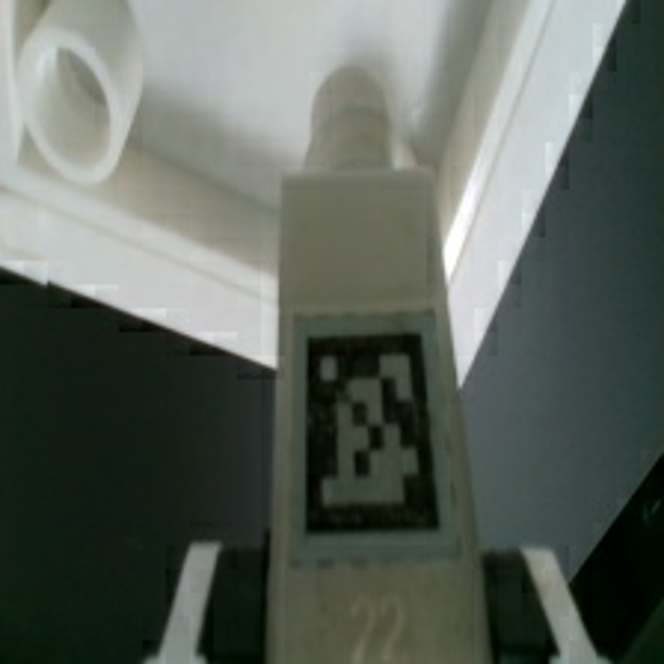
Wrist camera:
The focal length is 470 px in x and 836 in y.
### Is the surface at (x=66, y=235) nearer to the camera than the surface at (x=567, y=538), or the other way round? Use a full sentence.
Of the surface at (x=567, y=538) and the surface at (x=66, y=235), the one in front from the camera's view is the surface at (x=66, y=235).

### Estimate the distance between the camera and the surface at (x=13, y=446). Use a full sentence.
Measured from the camera, the surface at (x=13, y=446) is 262 mm away.

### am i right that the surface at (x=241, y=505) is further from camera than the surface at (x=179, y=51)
yes

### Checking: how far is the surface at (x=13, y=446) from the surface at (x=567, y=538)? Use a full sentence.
Taking depth into account, the surface at (x=13, y=446) and the surface at (x=567, y=538) are 333 mm apart.

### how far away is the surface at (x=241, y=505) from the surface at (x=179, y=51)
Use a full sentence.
Measured point to point, the surface at (x=179, y=51) and the surface at (x=241, y=505) are 162 mm apart.

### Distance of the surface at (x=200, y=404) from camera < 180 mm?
no

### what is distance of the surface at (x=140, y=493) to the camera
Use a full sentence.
Judging by eye, the surface at (x=140, y=493) is 279 mm from the camera.

